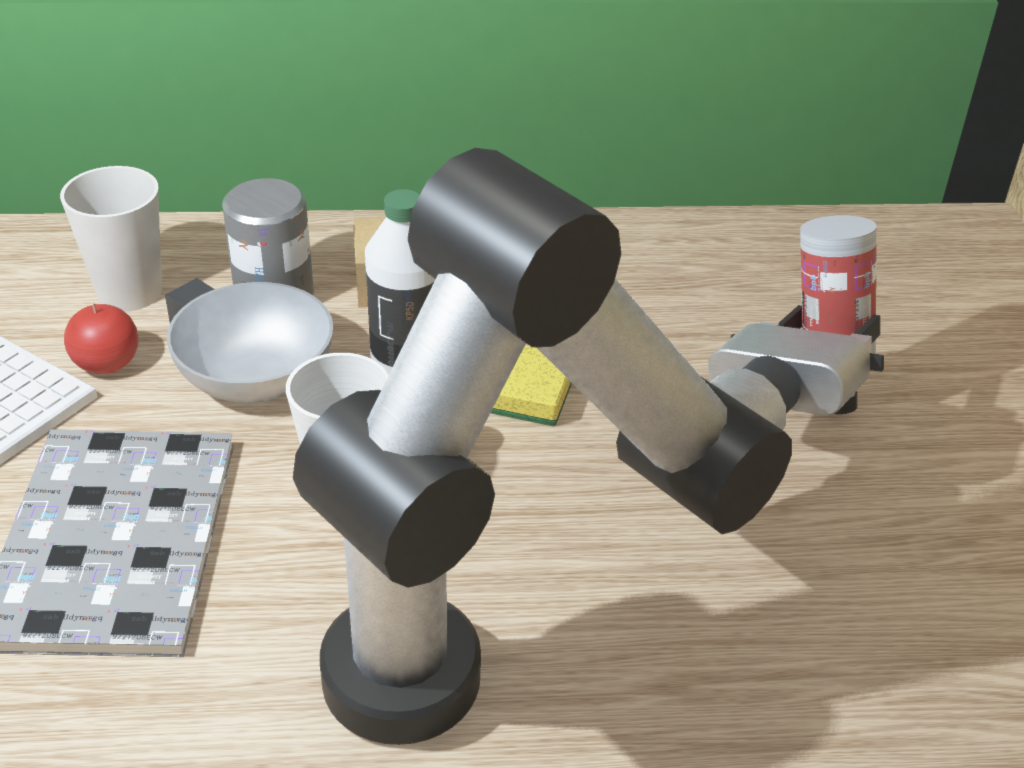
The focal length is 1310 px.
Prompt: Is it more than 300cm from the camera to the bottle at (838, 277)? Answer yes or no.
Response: no

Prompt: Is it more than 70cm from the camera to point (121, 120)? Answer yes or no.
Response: yes

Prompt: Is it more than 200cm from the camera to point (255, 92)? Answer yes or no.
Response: no

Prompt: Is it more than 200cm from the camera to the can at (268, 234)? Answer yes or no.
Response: no

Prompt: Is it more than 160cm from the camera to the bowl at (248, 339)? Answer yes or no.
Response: no

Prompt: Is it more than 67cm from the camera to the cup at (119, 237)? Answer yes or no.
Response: yes

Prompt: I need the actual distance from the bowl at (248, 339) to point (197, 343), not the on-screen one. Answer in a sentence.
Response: The 3D distance between the bowl at (248, 339) and point (197, 343) comes to 4.7cm.

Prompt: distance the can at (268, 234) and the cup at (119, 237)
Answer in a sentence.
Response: Between the can at (268, 234) and the cup at (119, 237), the distance is 13.2cm.

